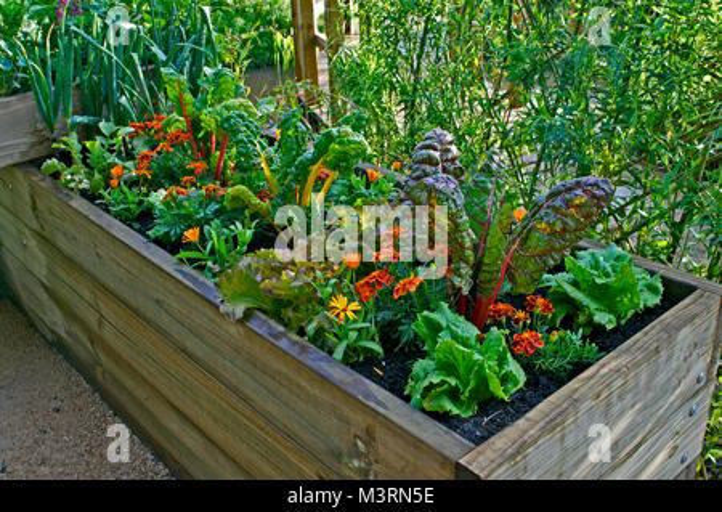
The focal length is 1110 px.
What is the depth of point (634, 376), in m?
2.178
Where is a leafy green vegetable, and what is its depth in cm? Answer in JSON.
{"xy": [275, 288], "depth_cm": 235.1}
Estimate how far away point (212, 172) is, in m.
3.021
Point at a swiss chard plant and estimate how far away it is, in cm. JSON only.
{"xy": [499, 225], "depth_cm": 233.2}
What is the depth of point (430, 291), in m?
2.397
